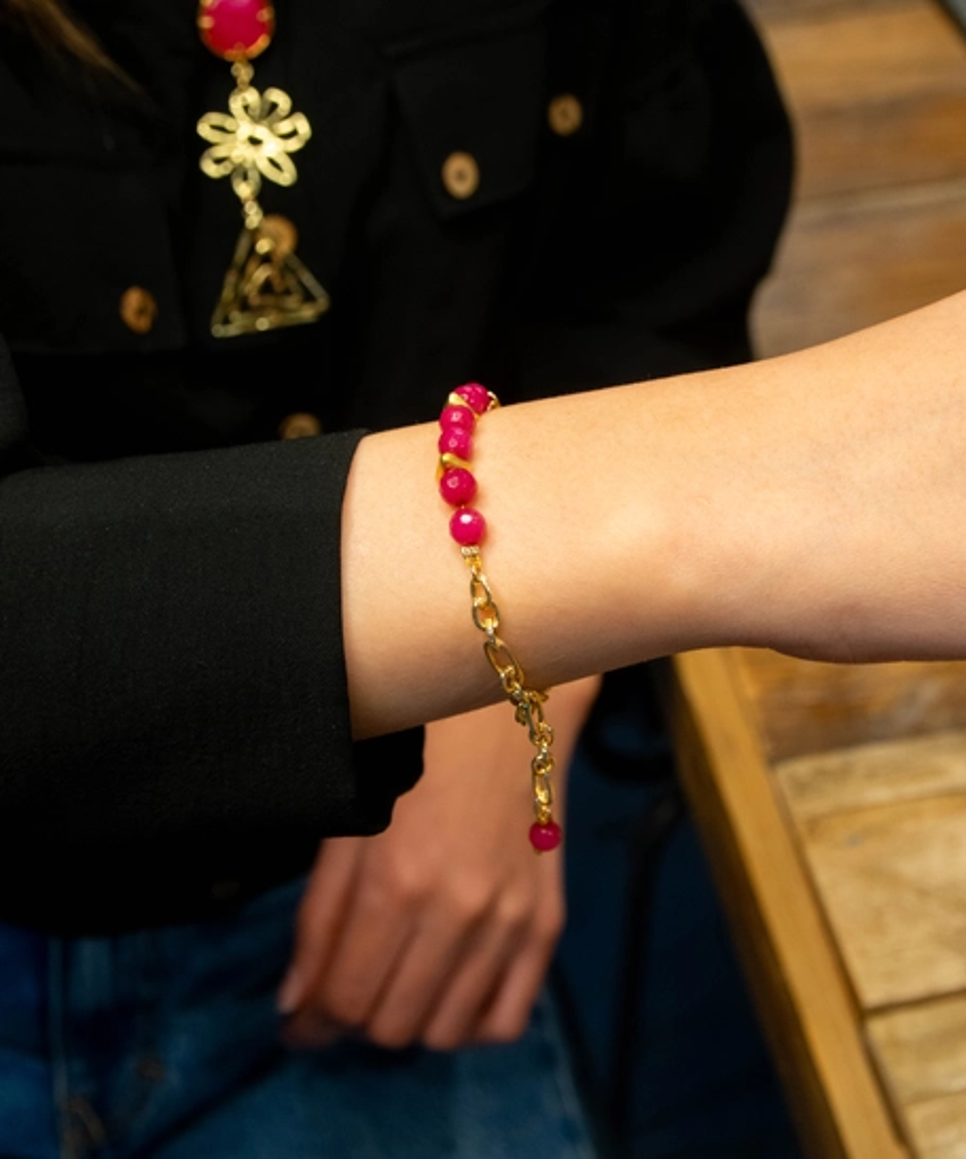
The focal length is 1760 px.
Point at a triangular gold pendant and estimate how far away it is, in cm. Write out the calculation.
Location: (267, 282)
Edge pixels: (248, 333), (291, 223)
Span in pixels = √((291 - 248)² + (333 - 223)²) = 118 px
Actual span ≈ 3.0 cm
Depth = focal length · actual span / span in pixels = 1760 · 3.0 / 118 = 44.7 cm
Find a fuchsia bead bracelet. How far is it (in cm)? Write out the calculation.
Location: (484, 598)
Edge pixels: (450, 395), (551, 848)
Span in pixels = √((551 - 450)² + (848 - 395)²) = 464 px
Actual span ≈ 9.4 cm
Depth = focal length · actual span / span in pixels = 1760 · 9.4 / 464 = 35.7 cm
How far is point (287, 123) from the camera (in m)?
0.439
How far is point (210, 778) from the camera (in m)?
0.351
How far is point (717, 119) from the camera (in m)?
0.508
